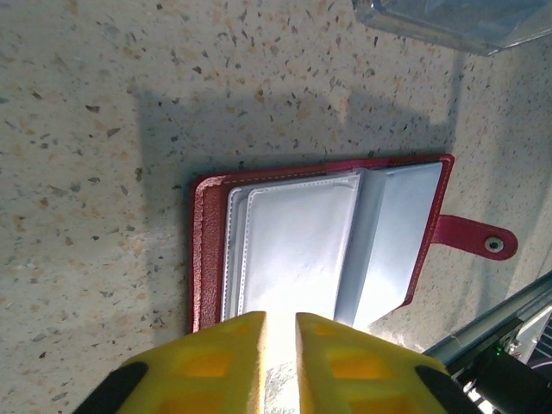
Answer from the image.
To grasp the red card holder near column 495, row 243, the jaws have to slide right.
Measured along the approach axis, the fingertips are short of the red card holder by 4 inches.
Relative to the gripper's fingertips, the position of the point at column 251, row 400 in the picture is lower.
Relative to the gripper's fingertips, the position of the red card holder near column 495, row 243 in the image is higher.
